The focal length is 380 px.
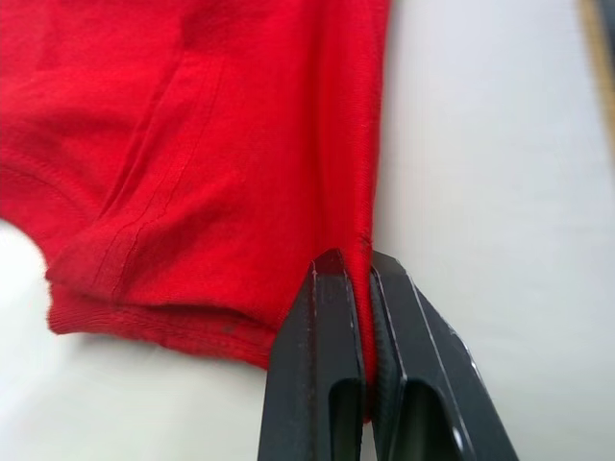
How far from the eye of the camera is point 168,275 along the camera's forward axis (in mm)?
107

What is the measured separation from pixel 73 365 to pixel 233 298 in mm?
64

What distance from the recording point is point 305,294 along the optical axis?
0.071 meters

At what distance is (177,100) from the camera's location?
0.492 ft

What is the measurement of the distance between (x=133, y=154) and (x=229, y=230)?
0.060 meters

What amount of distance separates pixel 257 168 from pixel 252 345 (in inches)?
2.22

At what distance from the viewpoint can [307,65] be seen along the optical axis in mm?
134

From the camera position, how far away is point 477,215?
10.6 cm

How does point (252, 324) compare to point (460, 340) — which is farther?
point (252, 324)

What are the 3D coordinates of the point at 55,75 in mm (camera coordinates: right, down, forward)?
(-116, -71, 172)

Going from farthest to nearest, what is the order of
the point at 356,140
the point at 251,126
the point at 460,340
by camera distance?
the point at 251,126
the point at 356,140
the point at 460,340

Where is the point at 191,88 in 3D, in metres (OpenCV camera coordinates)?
(-0.047, -0.057, 0.151)

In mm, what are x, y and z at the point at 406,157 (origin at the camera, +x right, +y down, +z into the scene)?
(31, -23, 119)

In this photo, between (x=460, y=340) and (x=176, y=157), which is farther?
(x=176, y=157)

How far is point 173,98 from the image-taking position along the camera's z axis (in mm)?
150

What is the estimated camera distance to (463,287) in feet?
0.322

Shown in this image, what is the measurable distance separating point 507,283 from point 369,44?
0.252 feet

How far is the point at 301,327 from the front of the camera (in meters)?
0.065

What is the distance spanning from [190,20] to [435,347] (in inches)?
6.54

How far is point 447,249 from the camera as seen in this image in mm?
104

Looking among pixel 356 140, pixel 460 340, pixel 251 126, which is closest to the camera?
pixel 460 340

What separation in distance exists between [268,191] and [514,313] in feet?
0.244
